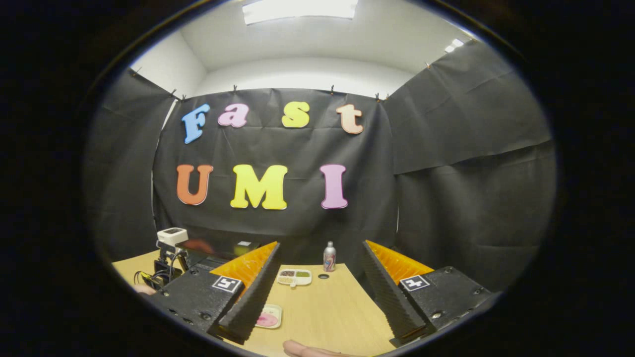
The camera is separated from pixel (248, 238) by 32.8 in.
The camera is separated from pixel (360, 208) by 37.3 in.
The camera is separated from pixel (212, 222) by 30.9 in.
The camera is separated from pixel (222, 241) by 31.0 in.
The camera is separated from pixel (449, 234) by 19.8 in.
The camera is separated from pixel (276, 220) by 34.6 in.
